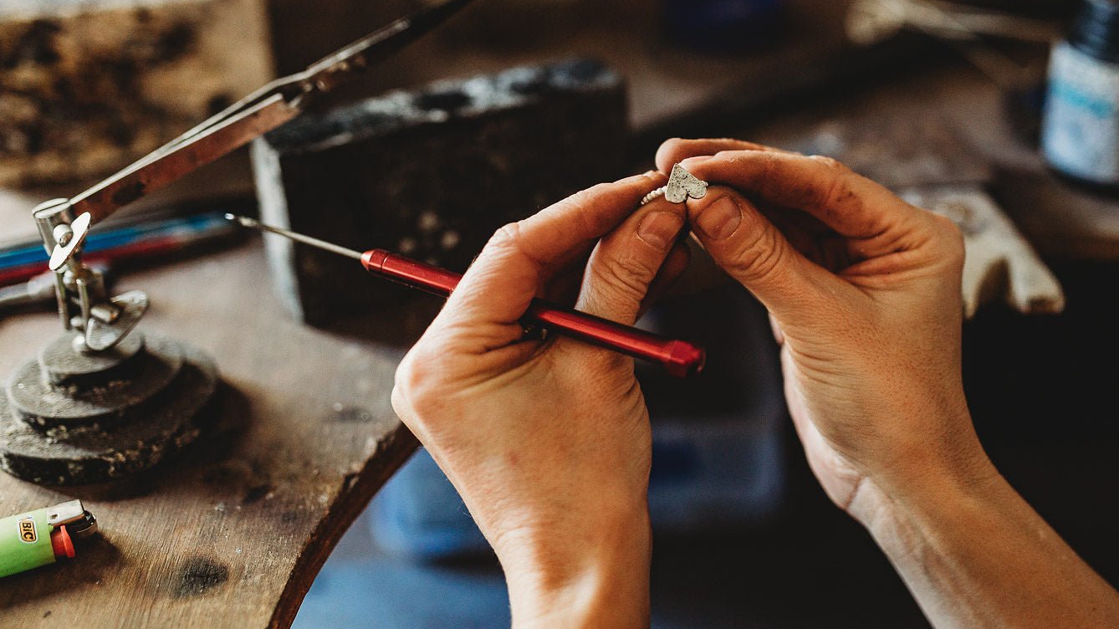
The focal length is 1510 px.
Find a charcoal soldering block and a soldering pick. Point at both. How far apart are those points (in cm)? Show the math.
Charcoal soldering block: pixel (431, 176), depth ≈ 56.3 cm
Soldering pick: pixel (534, 314), depth ≈ 45.2 cm
Difference across the image ≈ 6.5 cm
Depth difference = 56.3 − 45.2 = 11.1 cm
Distance = √(difference across the image² + depth difference²) = √(6.5² + 11.1²) = 12.9 cm
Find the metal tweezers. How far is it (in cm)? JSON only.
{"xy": [258, 113], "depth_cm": 51.3}
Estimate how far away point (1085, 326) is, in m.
0.81
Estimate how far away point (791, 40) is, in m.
0.80
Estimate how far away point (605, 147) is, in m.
0.60
